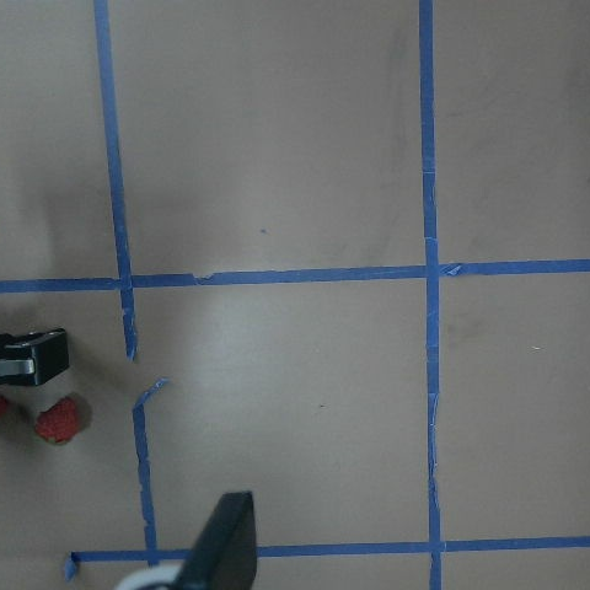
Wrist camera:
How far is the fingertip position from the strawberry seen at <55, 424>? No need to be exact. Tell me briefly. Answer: 39 centimeters from the fingertips.
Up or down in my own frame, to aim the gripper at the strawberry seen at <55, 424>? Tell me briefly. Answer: Shift down.
